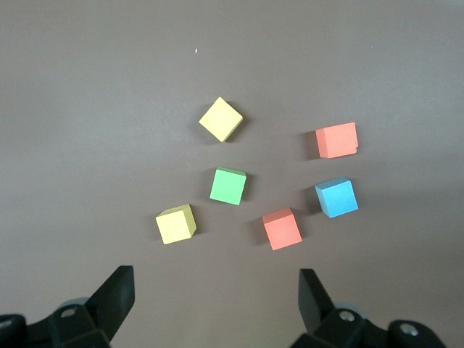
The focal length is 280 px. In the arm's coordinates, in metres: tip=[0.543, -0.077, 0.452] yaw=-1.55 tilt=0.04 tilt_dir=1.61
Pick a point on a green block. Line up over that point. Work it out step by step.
Green block: at (229, 185)
Spot straight below the gripper: (237, 190)
Gap right in the image ≈ -0.017 m
Gap up in the image ≈ 0.010 m
Image right, in the arm's axes = (cos(yaw), sin(yaw)) = (cos(-1.55), sin(-1.55)) = (0.021, -1.000)
Image up, in the arm's axes = (-sin(yaw), cos(yaw)) = (1.000, 0.021)
Move = gap right * image right + gap up * image up = -0.017 * (0.021, -1.000) + 0.010 * (1.000, 0.021) = (0.010, 0.017) m
Target = tip + move = (0.543, -0.077) + (0.010, 0.017) = (0.553, -0.060) m
Length of the move = sqrt(0.010^2 + 0.017^2) = 0.01972 m
Lined up to begin with (within 0.02 m)? 0.01972 < 0.02, so yes
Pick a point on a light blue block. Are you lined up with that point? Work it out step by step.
Light blue block: at (336, 198)
Spot straight below the gripper: (237, 190)
Gap right in the image ≈ 0.196 m
Gap up in the image ≈ -0.019 m
Image right, in the arm's axes = (cos(yaw), sin(yaw)) = (cos(-1.55), sin(-1.55)) = (0.021, -1.000)
Image up, in the arm's axes = (-sin(yaw), cos(yaw)) = (1.000, 0.021)
Move = gap right * image right + gap up * image up = 0.196 * (0.021, -1.000) + (-0.019) * (1.000, 0.021) = (-0.015, -0.196) m
Target = tip + move = (0.543, -0.077) + (-0.015, -0.196) = (0.528, -0.273) m
Length of the move = sqrt((-0.015)^2 + (-0.196)^2) = 0.197 m
Lined up (within 0.02 m)? 0.197 >= 0.02, so no
